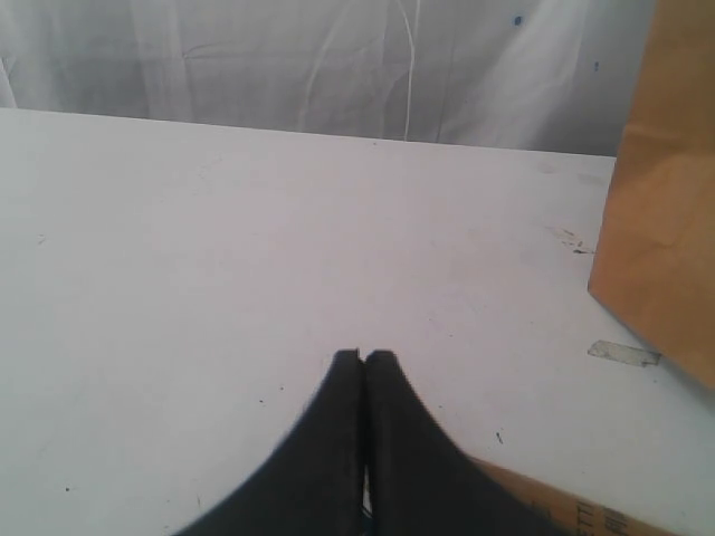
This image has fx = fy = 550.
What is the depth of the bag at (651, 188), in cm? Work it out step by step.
Physical size ≈ 22.7 cm
Opposite edges: (651, 22), (651, 345)
Apparent size = 345 − 22 = 323 px
Depth = focal length × physical size / apparent size = 550 × 22.7 / 323 = 38.7 cm
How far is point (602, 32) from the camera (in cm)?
73.0
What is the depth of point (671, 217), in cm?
37.9
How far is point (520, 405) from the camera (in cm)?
34.8
